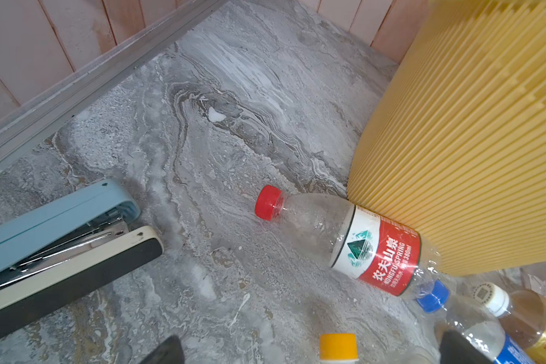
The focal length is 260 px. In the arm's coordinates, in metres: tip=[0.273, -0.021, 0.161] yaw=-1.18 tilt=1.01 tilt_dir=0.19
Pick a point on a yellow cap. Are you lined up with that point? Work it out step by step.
Yellow cap: at (338, 347)
Where the gripper would land if lowered vertically: (253, 354)
Error right in the image ≈ 0.058 m
Error up in the image ≈ 0.003 m
Image right, in the arm's axes = (cos(yaw), sin(yaw)) = (cos(-1.18), sin(-1.18)) = (0.381, -0.925)
Image up, in the arm's axes = (-sin(yaw), cos(yaw)) = (0.925, 0.381)
Move = error right × image right + error up × image up = 0.058 × (0.381, -0.925) + 0.003 × (0.925, 0.381) = (0.025, -0.053) m
Goal = tip + move = (0.273, -0.021) + (0.025, -0.053) = (0.298, -0.074) m
Length of the move = √(0.025² + (-0.053)²) = 0.059 m
Lined up (within 0.02 m)? 0.059 ≥ 0.02, so no
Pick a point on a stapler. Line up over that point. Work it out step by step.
Stapler: at (52, 255)
Where the gripper would land if lowered vertically: (253, 354)
Error right in the image ≈ -0.151 m
Error up in the image ≈ 0.059 m
Image right, in the arm's axes = (cos(yaw), sin(yaw)) = (cos(-1.18), sin(-1.18)) = (0.381, -0.925)
Image up, in the arm's axes = (-sin(yaw), cos(yaw)) = (0.925, 0.381)
Move = error right × image right + error up × image up = -0.151 × (0.381, -0.925) + 0.059 × (0.925, 0.381) = (-0.003, 0.162) m
Goal = tip + move = (0.273, -0.021) + (-0.003, 0.162) = (0.270, 0.141) m
Length of the move = √((-0.003)² + 0.162²) = 0.162 m
Lined up to begin with (within 0.02 m)? 0.162 ≥ 0.02, so no
